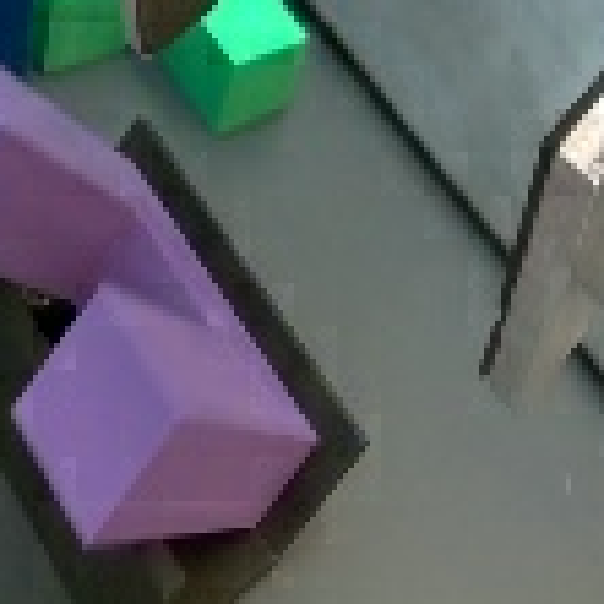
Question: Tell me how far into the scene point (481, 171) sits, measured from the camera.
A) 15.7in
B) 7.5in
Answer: A

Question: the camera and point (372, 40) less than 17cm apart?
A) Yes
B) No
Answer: B

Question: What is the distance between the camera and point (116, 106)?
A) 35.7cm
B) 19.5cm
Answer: A

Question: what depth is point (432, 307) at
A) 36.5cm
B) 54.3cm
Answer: A

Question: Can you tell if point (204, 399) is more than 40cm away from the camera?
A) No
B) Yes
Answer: A

